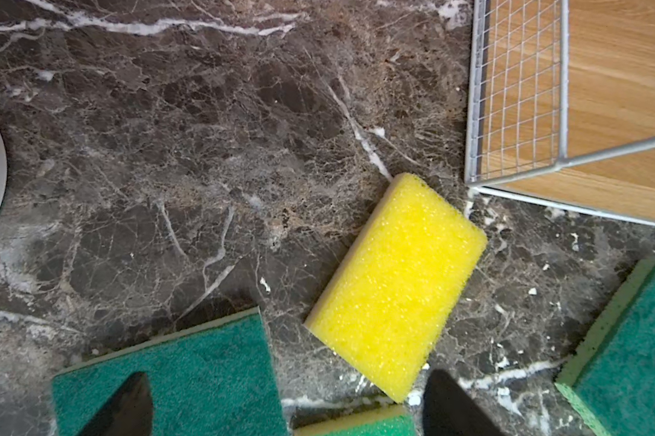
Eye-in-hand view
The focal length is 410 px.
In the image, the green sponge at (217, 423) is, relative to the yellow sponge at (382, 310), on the left.
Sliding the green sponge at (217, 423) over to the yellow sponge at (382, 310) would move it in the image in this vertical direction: up.
